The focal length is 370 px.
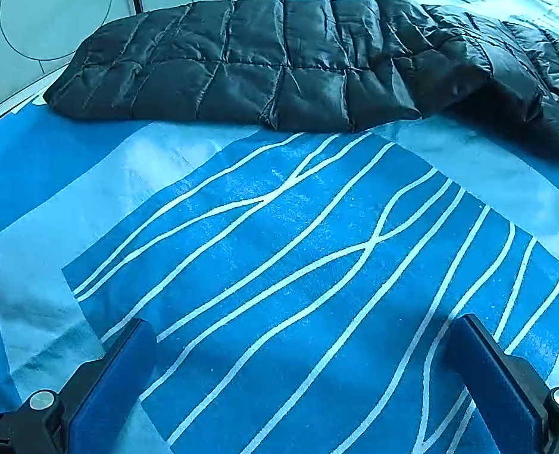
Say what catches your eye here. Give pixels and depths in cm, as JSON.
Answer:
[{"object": "blue patterned bedspread", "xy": [312, 251], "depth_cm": 12.0}]

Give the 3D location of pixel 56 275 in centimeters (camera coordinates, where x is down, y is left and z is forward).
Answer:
(1.8, 8.3, 11.7)

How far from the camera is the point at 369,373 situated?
9.4 centimetres

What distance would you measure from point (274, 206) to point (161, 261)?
0.045 metres

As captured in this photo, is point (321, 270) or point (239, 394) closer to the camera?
point (239, 394)

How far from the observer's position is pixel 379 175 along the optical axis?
0.141m

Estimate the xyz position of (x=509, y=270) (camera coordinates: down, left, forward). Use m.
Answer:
(0.016, -0.082, 0.111)

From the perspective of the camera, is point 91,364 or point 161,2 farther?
point 161,2

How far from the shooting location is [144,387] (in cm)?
9.3

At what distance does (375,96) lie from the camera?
0.530ft

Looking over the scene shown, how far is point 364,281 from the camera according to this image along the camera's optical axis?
112mm

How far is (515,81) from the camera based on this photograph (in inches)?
5.78

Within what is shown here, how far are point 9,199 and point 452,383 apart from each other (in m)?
0.200

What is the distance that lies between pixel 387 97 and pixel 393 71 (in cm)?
2.1

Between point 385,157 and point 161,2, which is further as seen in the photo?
point 161,2

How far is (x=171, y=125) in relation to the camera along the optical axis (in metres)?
0.168

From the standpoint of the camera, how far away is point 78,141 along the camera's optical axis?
0.546 feet

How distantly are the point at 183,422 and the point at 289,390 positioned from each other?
31 millimetres
